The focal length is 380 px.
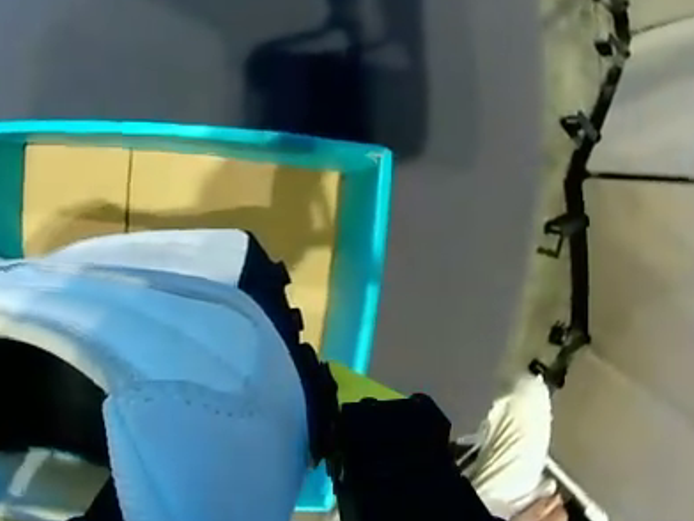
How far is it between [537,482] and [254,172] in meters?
1.135

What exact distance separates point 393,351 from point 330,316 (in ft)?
0.321

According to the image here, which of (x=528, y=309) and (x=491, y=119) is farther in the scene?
(x=528, y=309)

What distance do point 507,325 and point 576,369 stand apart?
122.7 cm

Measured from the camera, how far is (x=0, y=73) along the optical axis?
259 millimetres

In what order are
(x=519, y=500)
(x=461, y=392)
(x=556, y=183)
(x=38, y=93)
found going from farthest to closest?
(x=556, y=183)
(x=519, y=500)
(x=461, y=392)
(x=38, y=93)

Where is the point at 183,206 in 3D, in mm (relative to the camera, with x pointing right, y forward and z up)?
(-157, 333, 51)

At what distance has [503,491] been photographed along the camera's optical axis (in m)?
0.823

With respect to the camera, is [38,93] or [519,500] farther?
[519,500]

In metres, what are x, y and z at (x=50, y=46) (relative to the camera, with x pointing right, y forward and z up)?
(-0.327, 0.269, 0.236)

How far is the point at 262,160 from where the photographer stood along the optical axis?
326mm

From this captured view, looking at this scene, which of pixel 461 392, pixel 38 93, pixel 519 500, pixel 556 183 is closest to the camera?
pixel 38 93

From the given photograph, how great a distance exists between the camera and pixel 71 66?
0.923 ft

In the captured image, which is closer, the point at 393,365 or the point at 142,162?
the point at 142,162

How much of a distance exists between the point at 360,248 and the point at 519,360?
1.393 m

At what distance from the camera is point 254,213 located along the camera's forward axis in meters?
0.347

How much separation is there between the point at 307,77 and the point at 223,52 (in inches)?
3.45

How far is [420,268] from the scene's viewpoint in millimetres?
393

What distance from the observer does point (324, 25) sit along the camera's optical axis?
12.69 inches

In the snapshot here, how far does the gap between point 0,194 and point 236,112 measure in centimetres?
27.2

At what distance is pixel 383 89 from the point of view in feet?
1.136

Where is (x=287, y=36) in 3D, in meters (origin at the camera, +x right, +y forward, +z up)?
(-0.053, 0.319, 0.220)

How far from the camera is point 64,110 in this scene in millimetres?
292
